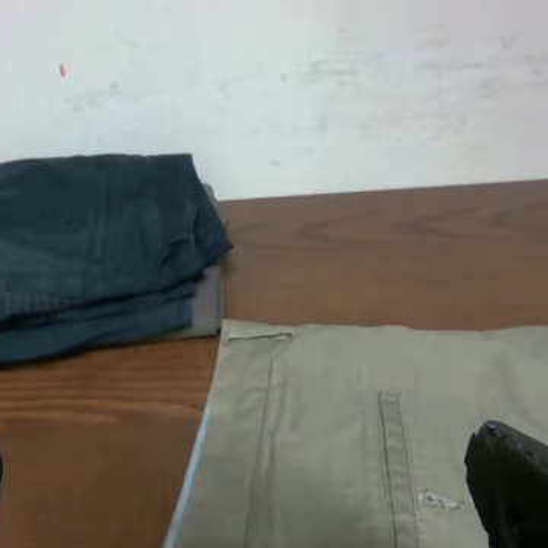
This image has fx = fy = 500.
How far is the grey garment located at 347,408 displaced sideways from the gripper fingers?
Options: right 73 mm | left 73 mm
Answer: right 73 mm
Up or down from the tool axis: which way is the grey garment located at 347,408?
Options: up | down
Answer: down
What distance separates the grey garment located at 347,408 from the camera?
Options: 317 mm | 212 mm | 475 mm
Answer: 317 mm
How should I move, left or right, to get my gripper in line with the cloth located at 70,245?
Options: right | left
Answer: left
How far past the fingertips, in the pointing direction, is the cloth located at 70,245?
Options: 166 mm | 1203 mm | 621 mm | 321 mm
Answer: 321 mm
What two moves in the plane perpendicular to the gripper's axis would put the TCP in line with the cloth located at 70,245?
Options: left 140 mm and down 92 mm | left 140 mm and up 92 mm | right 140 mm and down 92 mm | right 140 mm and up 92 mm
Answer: left 140 mm and down 92 mm
